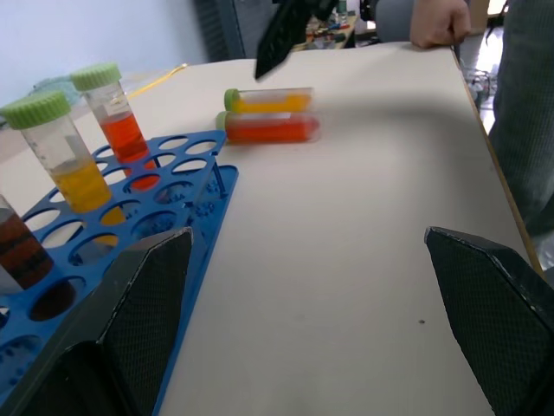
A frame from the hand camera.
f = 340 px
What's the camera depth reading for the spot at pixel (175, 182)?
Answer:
9.9 inches.
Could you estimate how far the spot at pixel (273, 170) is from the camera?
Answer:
12.9 inches.
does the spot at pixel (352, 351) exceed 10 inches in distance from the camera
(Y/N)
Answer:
N.
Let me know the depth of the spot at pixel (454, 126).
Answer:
13.4 inches.
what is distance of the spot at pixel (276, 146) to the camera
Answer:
14.6 inches.
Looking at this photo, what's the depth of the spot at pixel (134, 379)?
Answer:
2.5 inches.
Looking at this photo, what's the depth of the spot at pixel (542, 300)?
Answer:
2.4 inches.
